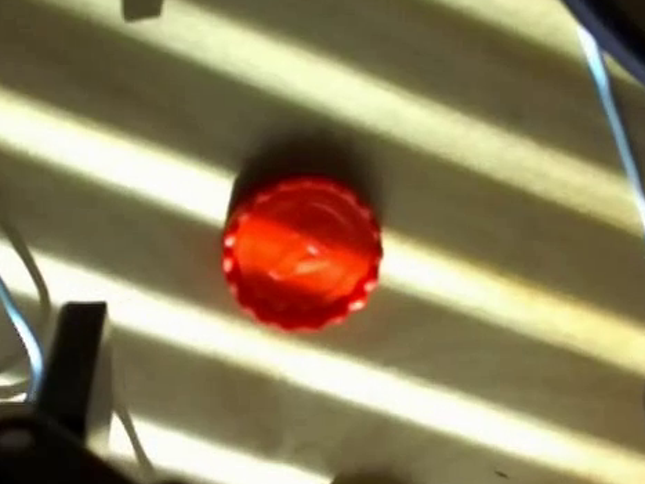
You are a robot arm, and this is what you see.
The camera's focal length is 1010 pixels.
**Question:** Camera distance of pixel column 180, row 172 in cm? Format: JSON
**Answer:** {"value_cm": 19.2}

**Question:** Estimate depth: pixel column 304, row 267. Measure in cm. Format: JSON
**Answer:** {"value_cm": 19.8}

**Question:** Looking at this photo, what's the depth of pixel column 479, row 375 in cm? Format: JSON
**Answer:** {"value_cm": 22.0}

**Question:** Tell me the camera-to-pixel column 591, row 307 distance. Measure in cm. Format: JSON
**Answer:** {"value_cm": 22.1}

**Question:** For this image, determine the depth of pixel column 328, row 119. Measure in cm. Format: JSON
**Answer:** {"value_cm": 19.5}

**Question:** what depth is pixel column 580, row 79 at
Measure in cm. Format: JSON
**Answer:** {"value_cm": 20.3}

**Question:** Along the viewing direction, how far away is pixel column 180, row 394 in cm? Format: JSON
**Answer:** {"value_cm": 20.7}

